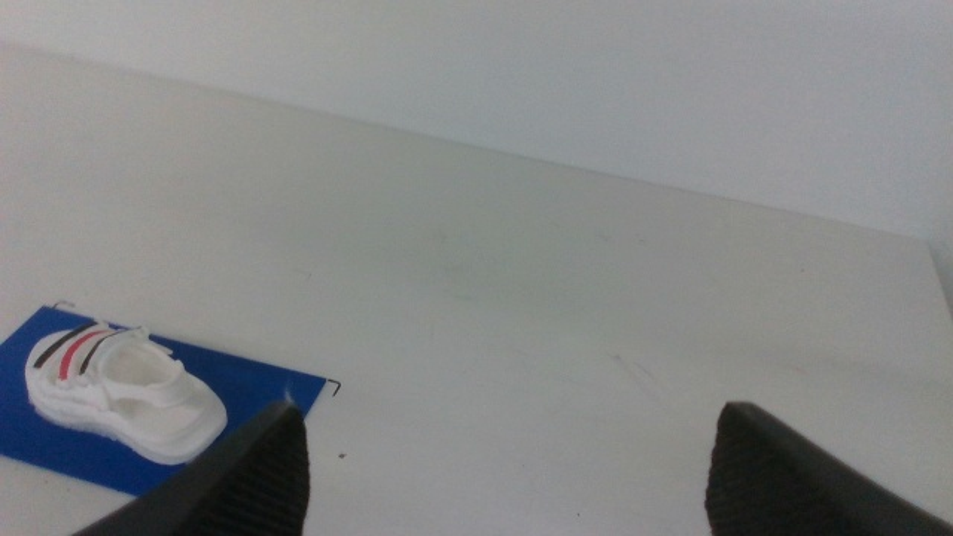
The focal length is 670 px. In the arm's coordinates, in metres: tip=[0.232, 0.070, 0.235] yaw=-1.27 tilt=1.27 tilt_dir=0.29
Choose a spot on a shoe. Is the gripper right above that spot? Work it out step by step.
Shoe: pixel (128, 395)
Where the gripper would land: below the picture
Error right in the picture ≈ -0.183 m
Error up in the picture ≈ 0.163 m
Picture right, in the arm's axes = (cos(yaw), sin(yaw)) = (cos(-1.27), sin(-1.27)) = (0.296, -0.955)
Picture up, in the arm's axes = (-sin(yaw), cos(yaw)) = (0.955, 0.296)
Move = error right × picture right + error up × picture up = -0.183 × (0.296, -0.955) + 0.163 × (0.955, 0.296) = (0.101, 0.223) m
Goal = tip + move = (0.232, 0.070) + (0.101, 0.223) = (0.333, 0.293) m
Distance to move = √(0.101² + 0.223²) = 0.245 m
Lined up (within 0.02 m)? 0.245 ≥ 0.02, so no
